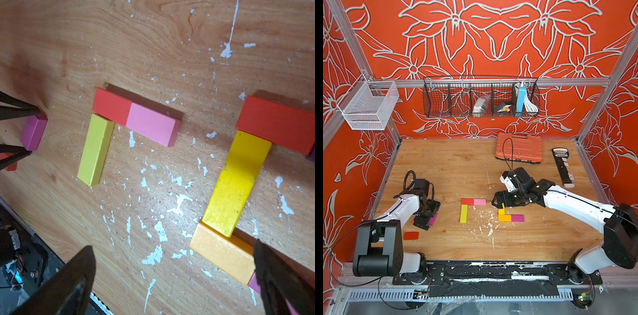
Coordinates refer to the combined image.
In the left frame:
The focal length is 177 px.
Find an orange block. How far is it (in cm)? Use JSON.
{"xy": [220, 256], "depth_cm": 16.8}
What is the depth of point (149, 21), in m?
0.208
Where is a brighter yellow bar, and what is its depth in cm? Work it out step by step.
Position in the image: (236, 185)
Opposite edges: (214, 229), (255, 136)
Size in pixels = √((255 - 214)² + (229 - 136)²) = 102 px
Real size ≈ 8.9 cm
Distance = focal length × real size / size in pixels = 177 × 8.9 / 102 = 15.4 cm
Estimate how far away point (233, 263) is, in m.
0.164
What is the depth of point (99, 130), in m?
0.232
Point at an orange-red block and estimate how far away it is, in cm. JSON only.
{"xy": [280, 125], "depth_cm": 14.4}
